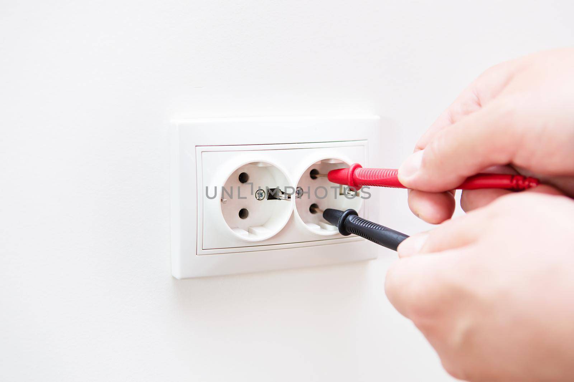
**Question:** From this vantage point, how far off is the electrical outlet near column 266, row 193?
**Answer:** About 36.9 centimetres.

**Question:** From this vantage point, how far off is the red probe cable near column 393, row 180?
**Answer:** About 32.6 centimetres.

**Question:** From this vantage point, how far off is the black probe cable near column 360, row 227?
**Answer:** About 35.4 centimetres.

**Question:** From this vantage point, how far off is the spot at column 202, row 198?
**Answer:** About 35.0 centimetres.

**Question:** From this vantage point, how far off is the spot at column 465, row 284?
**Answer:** About 26.3 centimetres.

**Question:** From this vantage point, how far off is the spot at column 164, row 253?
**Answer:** About 36.1 centimetres.

